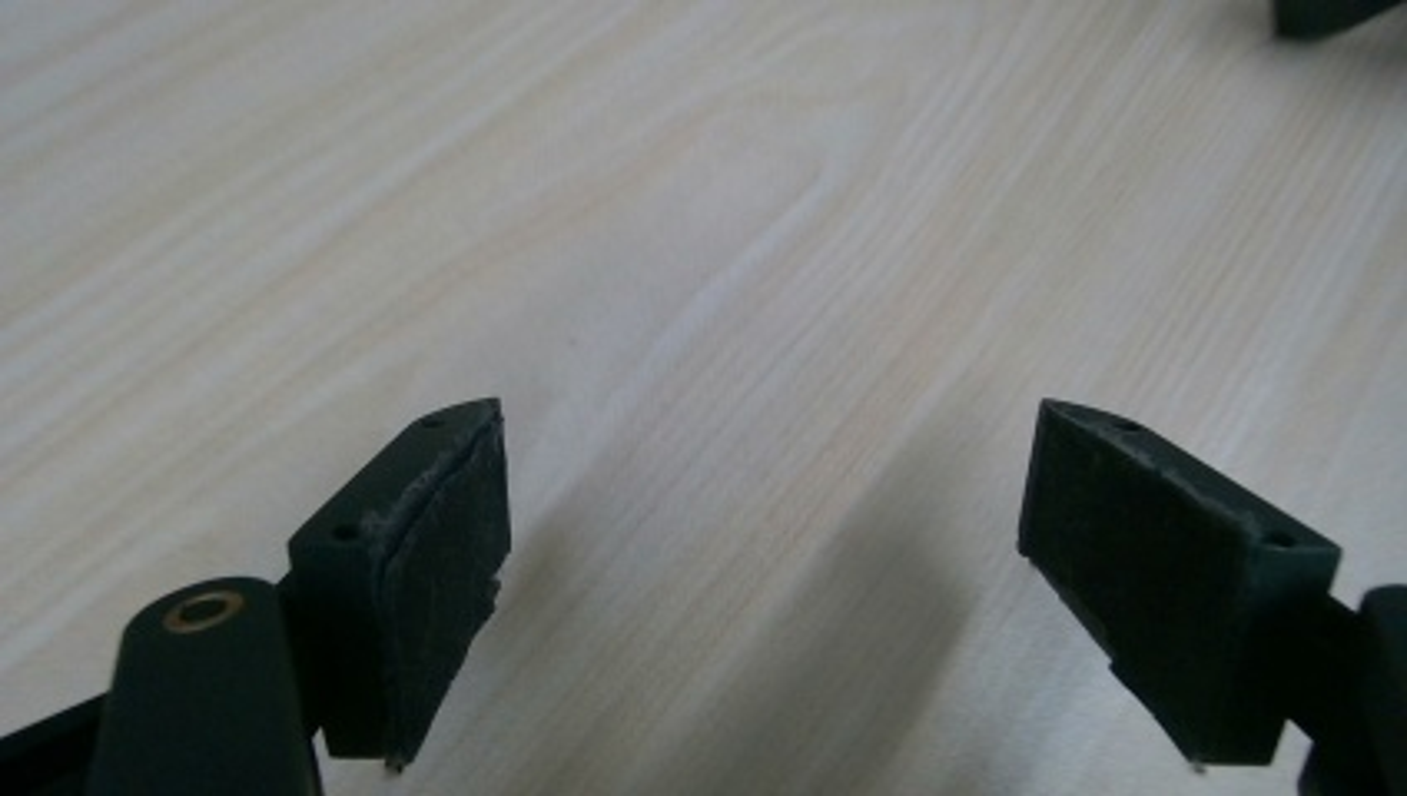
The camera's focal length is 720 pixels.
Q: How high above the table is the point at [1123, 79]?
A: Relative to the table, the height of the point at [1123, 79] is 0.0 cm.
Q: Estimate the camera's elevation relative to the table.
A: The lens's height over the table is 11.5 cm.
